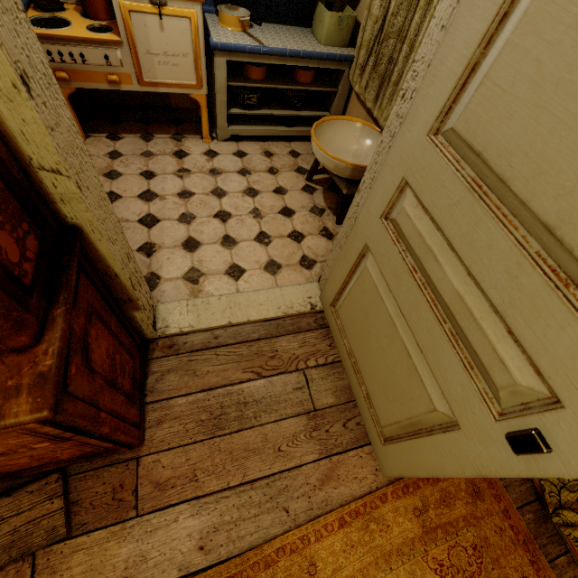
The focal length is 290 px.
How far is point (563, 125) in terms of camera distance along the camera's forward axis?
1.97 ft

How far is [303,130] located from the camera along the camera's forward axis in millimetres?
3037

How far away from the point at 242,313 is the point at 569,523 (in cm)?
195

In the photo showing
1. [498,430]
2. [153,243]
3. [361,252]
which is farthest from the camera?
[153,243]

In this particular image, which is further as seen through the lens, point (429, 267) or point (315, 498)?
point (315, 498)

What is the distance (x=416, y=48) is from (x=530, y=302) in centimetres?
198

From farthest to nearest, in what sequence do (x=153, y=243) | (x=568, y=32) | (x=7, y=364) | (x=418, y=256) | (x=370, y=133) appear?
1. (x=370, y=133)
2. (x=153, y=243)
3. (x=418, y=256)
4. (x=7, y=364)
5. (x=568, y=32)

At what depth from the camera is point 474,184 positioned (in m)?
0.82

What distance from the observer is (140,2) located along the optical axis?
6.43 ft

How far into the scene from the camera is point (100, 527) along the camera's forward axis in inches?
49.5

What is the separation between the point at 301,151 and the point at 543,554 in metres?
3.42

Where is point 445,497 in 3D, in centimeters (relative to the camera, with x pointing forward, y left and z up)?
(152, -82, -109)

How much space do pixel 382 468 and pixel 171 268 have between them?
5.82ft

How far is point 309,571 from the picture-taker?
1.28 m

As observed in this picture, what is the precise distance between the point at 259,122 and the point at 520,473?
3.25m

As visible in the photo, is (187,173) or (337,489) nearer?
(337,489)

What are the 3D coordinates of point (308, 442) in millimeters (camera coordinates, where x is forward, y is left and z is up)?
(1567, -105, -835)

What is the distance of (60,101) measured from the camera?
31.9 inches

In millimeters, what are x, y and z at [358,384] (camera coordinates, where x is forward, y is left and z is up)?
(1648, -394, -543)

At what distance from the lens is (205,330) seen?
182 centimetres

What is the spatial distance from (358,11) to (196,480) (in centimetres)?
377

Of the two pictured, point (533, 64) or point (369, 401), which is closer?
point (533, 64)

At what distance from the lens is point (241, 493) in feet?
4.60
